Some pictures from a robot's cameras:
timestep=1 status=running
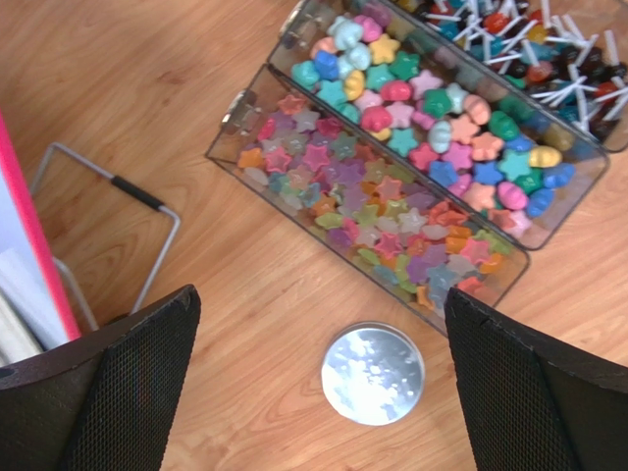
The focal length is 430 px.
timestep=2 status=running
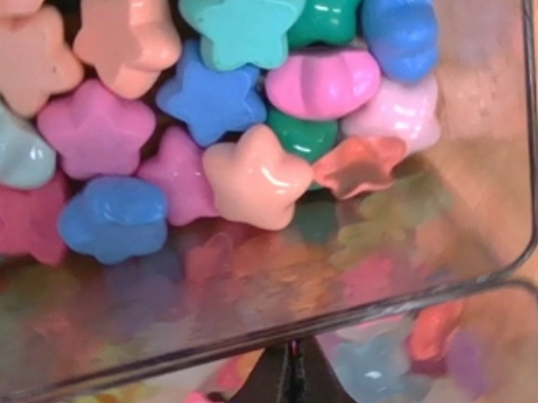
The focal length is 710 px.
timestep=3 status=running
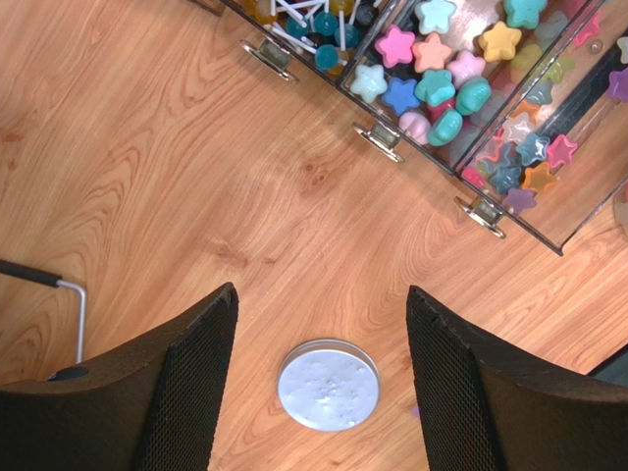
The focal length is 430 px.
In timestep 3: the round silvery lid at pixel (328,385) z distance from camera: 0.349m
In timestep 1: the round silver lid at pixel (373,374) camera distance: 0.352m
